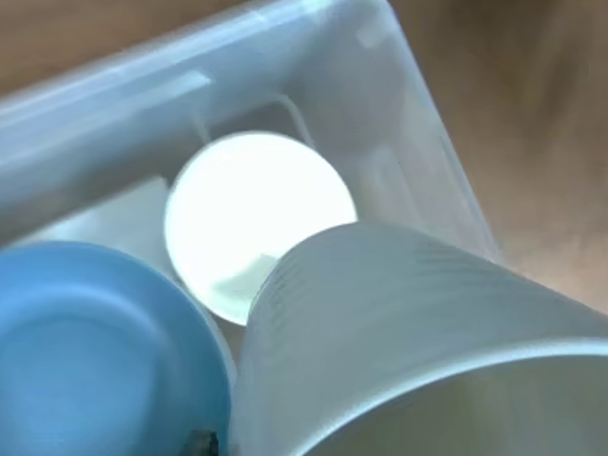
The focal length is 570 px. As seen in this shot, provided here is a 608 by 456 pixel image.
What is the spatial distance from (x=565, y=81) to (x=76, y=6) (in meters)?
0.414

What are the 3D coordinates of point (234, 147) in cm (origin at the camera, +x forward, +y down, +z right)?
(37.1, -5.2, -4.6)

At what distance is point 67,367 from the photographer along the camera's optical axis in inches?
13.61

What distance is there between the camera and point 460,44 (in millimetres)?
501

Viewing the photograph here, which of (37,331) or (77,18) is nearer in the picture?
(37,331)

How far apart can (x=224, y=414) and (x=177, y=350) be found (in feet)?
0.169

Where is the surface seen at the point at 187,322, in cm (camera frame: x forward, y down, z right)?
(34.5, 5.9, -7.2)

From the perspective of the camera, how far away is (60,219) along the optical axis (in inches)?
14.81

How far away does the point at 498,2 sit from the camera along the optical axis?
51.9 cm

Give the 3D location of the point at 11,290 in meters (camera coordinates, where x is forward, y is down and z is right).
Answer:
(0.320, 0.037, -0.175)

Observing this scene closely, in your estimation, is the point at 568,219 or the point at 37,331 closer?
the point at 37,331

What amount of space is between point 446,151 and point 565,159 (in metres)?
0.240

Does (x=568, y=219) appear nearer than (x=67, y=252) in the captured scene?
No

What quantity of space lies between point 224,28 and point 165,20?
0.516 ft

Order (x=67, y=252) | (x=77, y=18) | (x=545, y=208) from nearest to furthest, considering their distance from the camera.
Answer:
(x=67, y=252) < (x=77, y=18) < (x=545, y=208)

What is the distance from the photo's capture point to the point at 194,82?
1.080 ft

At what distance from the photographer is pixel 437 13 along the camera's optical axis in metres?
0.497

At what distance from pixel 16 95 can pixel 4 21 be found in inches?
2.12

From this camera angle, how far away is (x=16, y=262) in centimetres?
30.9

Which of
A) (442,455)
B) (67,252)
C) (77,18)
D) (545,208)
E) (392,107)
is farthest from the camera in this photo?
(545,208)

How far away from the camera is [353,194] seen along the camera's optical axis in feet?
1.435

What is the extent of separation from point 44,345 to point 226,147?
0.567 feet

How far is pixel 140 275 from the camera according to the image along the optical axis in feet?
1.099
